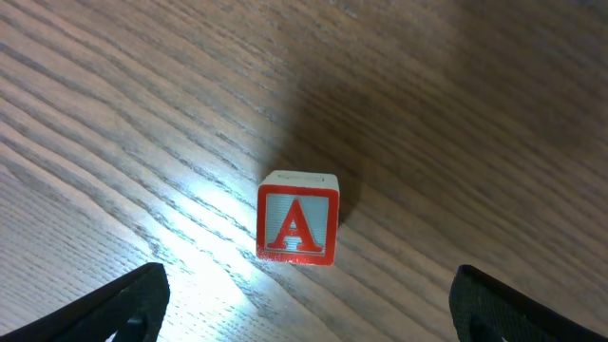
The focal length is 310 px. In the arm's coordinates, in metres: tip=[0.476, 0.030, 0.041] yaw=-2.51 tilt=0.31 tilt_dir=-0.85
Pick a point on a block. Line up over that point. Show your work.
Block: at (298, 195)
Going straight down, the gripper lands at: (305, 254)
Error right in the picture ≈ -0.003 m
Error up in the picture ≈ 0.022 m
Picture right, in the arm's axes = (cos(yaw), sin(yaw)) = (cos(-2.51), sin(-2.51)) = (-0.807, -0.590)
Picture up, in the arm's axes = (-sin(yaw), cos(yaw)) = (0.590, -0.807)
Move = error right * picture right + error up * picture up = -0.003 * (-0.807, -0.590) + 0.022 * (0.590, -0.807) = (0.015, -0.016) m
New position = tip + move = (0.476, 0.030) + (0.015, -0.016) = (0.491, 0.014) m
Length of the move = sqrt(0.015^2 + (-0.016)^2) = 0.022 m
Already lined up (within 0.02 m)? 0.022 >= 0.02, so no
